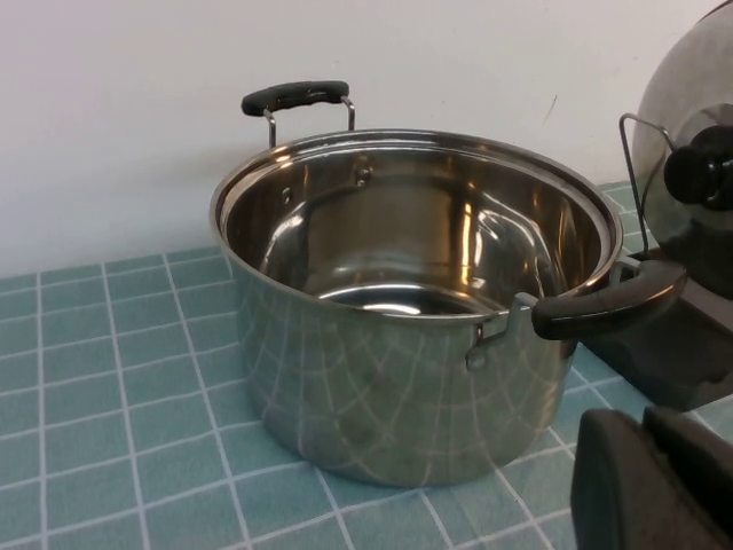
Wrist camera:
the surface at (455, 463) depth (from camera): 40 cm
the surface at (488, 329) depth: 34 cm
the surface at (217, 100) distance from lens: 57 cm
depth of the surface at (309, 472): 42 cm
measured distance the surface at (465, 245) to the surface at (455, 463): 20 cm
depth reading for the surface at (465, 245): 54 cm
